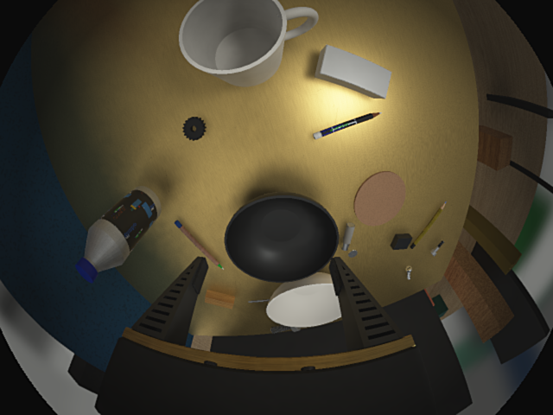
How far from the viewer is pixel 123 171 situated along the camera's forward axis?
235 millimetres

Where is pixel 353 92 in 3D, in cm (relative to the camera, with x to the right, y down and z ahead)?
(9.7, -14.3, 19.0)

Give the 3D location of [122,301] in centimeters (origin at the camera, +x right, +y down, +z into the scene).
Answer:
(-42.5, 25.8, 34.6)

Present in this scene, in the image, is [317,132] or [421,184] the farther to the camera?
[421,184]

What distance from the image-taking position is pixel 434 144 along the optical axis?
216 millimetres

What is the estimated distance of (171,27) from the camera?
5.28 inches

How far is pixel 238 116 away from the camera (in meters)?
0.207

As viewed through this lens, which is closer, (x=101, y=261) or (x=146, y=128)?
(x=101, y=261)

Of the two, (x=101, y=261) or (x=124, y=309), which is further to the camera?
(x=124, y=309)

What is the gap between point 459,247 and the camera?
1.183m

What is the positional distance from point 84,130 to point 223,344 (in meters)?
0.875

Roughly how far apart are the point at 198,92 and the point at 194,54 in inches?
3.26

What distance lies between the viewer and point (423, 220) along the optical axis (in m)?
0.290

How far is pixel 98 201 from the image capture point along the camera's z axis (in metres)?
0.261

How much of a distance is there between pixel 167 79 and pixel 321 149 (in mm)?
227

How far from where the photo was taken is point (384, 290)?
40.4 centimetres

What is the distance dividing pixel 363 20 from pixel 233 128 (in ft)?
0.757

